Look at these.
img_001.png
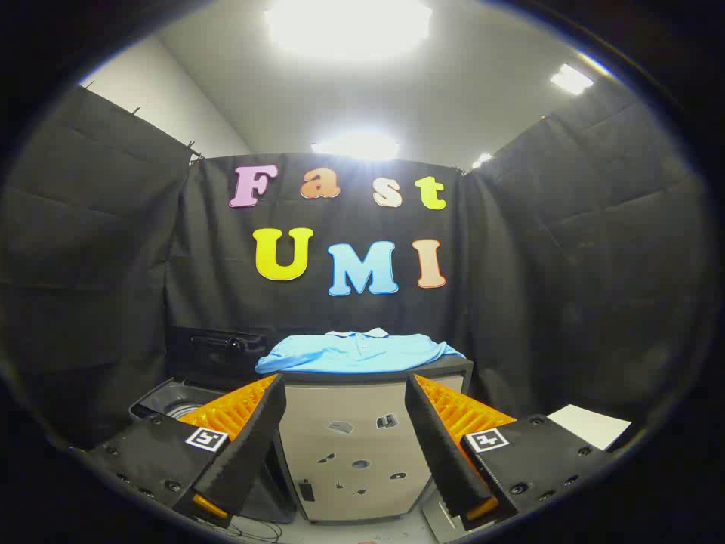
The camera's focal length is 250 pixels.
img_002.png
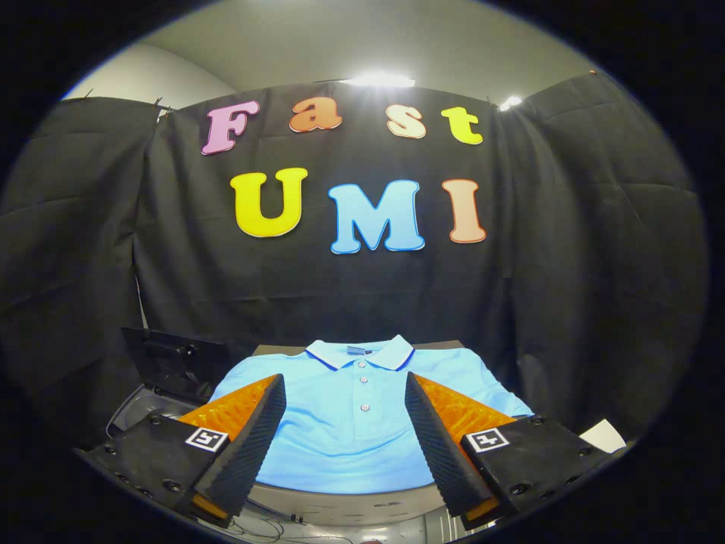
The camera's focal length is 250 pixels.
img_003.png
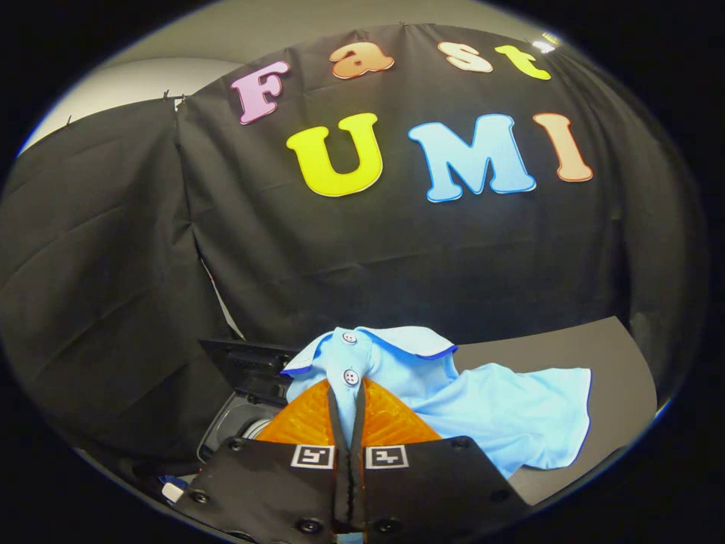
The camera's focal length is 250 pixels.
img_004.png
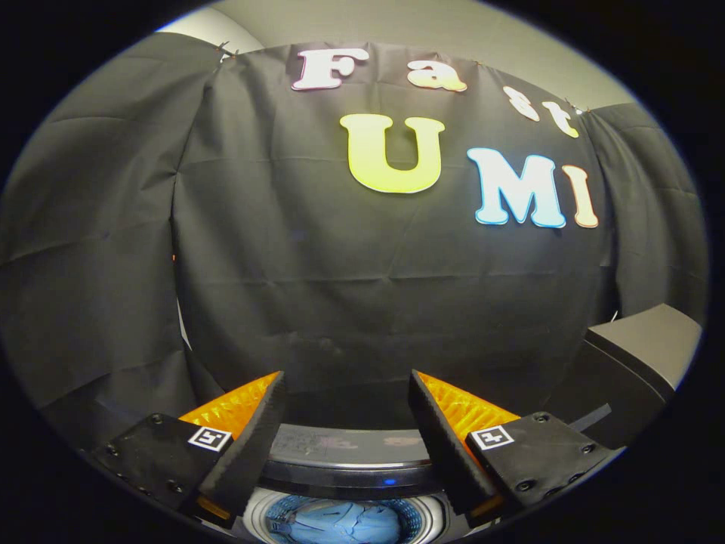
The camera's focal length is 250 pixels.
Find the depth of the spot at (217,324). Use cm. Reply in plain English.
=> 55.6 cm, roughly.
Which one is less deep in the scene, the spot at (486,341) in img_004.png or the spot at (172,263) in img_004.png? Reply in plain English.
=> the spot at (172,263) in img_004.png
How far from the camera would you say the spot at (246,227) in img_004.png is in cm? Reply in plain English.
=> The spot at (246,227) in img_004.png sits about 58.1 cm away.
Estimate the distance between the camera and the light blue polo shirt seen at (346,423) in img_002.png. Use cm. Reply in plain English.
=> 20.1 cm, roughly.
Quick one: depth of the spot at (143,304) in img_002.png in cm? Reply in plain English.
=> It's about 73.4 cm away.
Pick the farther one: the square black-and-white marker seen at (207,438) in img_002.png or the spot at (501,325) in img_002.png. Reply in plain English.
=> Farther: the spot at (501,325) in img_002.png
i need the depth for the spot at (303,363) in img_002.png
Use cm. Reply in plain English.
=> Roughly 31.3 cm.
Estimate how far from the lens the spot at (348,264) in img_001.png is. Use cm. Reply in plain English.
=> Maybe 125.7 cm.
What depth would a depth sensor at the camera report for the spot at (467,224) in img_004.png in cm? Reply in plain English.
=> It's roughly 68.8 cm from the lens.
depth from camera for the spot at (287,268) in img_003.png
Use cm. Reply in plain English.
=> It's roughly 89.6 cm from the lens.
